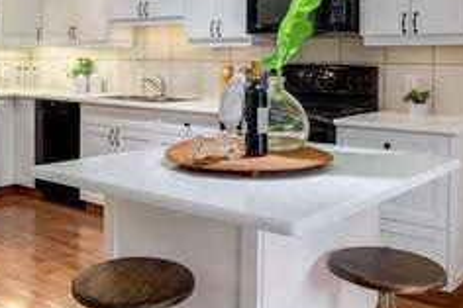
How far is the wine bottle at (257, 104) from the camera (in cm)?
208.8
